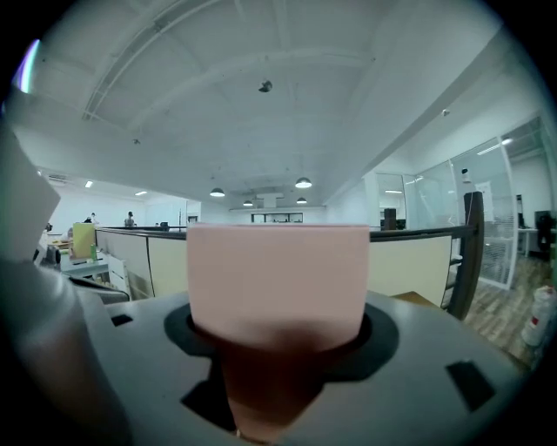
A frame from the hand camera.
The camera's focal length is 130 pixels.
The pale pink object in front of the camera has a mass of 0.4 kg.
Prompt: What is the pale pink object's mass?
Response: 0.4 kg

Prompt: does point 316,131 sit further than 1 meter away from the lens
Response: Yes

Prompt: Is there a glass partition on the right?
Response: Yes, there is.

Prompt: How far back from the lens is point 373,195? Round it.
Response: 2.7 meters

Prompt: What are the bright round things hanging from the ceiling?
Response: They are hanging ceiling lamps.

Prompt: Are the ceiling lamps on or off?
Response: The ceiling lamps are on.

